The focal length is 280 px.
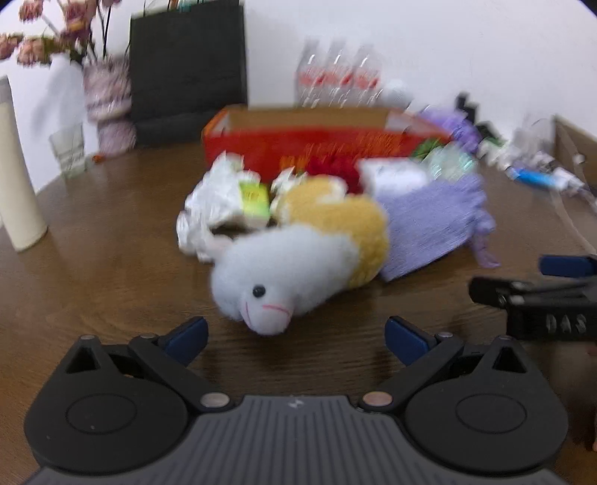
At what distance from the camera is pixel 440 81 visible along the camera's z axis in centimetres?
56.6

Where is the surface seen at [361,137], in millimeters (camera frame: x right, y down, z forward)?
(74, -132, 303)

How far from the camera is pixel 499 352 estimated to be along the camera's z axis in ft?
0.230

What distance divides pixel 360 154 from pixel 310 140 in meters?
0.063

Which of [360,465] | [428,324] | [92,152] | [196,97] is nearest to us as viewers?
[360,465]

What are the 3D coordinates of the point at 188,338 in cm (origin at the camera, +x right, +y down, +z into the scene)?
(-4.9, 4.0, 11.5)

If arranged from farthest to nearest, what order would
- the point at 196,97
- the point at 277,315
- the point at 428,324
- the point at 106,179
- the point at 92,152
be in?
the point at 92,152 > the point at 196,97 > the point at 106,179 > the point at 428,324 > the point at 277,315

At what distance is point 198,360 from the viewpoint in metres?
0.143

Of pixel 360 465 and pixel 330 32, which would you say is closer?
pixel 360 465

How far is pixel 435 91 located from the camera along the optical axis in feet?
1.915

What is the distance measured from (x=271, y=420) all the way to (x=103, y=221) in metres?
0.324

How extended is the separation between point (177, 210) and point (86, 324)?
16.2 cm

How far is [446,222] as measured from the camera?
19.9 cm

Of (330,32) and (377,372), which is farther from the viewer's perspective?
(330,32)

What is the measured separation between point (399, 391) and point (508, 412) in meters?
0.030

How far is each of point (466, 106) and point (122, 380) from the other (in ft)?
2.630

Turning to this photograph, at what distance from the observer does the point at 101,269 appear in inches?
8.00

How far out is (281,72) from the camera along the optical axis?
0.550 metres

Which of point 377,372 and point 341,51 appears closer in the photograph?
point 377,372

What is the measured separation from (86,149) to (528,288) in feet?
2.978

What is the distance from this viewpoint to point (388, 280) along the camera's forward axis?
0.188 meters

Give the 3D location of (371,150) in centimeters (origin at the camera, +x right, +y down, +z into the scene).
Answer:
(8.9, -12.2, 31.4)

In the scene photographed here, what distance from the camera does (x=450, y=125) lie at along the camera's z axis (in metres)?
0.481
